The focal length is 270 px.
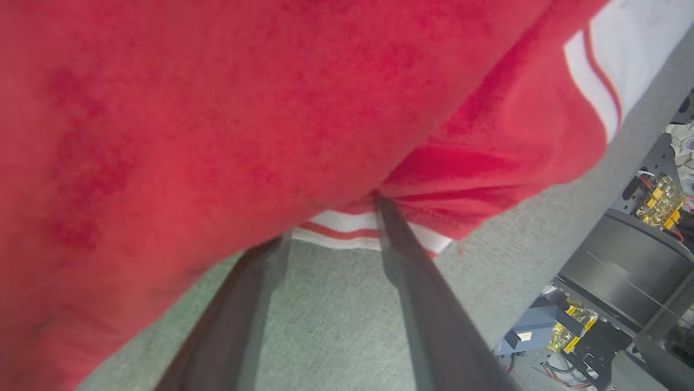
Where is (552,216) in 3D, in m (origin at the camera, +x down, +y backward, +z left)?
(0.014, -0.119, -0.093)

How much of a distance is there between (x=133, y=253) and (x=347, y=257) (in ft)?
0.207

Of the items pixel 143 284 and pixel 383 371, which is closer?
pixel 143 284

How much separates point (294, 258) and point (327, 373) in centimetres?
6.2

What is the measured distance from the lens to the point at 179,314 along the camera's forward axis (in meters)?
0.086

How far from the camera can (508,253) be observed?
4.68 inches

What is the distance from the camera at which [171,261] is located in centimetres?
7.3

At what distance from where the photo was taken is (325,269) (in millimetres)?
92

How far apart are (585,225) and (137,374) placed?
0.664ft

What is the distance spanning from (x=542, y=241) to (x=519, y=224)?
0.021m

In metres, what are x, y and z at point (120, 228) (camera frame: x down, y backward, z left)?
(0.011, -0.068, 0.059)

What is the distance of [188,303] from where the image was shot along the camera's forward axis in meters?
0.085

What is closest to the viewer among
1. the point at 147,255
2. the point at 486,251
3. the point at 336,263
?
the point at 147,255

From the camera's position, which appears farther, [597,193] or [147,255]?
[597,193]

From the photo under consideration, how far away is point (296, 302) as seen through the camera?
0.094m

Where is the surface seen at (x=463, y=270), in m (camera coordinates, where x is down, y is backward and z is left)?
(0.036, -0.115, -0.051)

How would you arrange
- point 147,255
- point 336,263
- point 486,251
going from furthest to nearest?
point 486,251 > point 336,263 > point 147,255

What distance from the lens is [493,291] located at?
0.125 metres

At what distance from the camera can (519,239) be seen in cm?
11.8

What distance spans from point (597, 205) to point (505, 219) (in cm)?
5.8

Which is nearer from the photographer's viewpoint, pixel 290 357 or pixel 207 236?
pixel 207 236

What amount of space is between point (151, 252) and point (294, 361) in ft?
0.228

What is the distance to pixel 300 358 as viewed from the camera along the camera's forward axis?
0.105 meters
